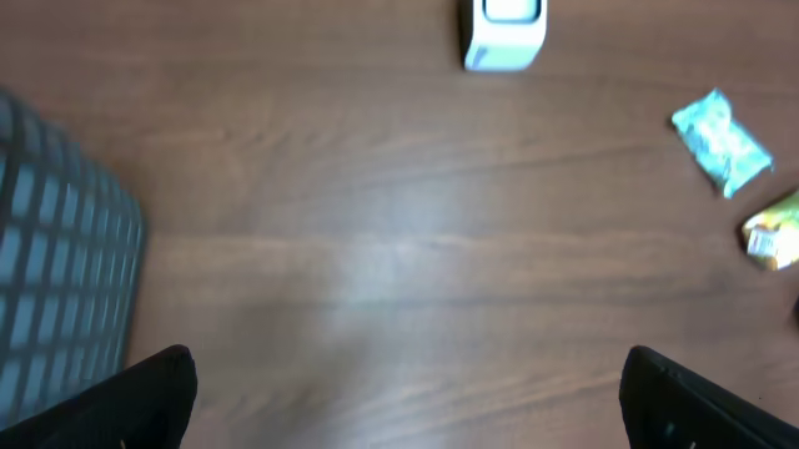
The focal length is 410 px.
Question: How wide is the teal packet at (733,157) where the fingers would close on it in cm?
Answer: approx. 7.3 cm

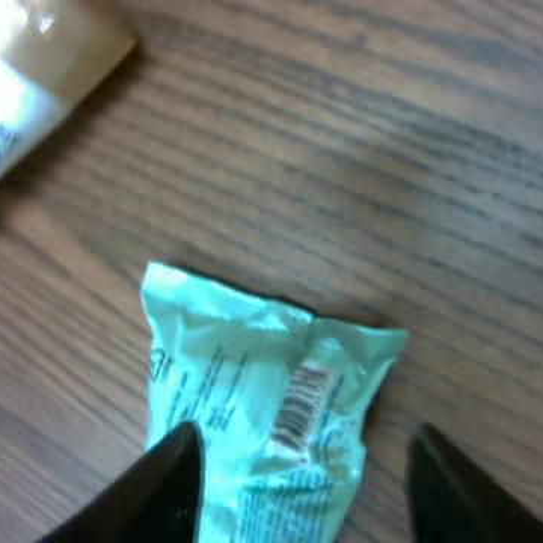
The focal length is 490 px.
Question: How wide is the barcode at (309,386) where the fingers would close on it in cm?
Answer: approx. 1.0 cm

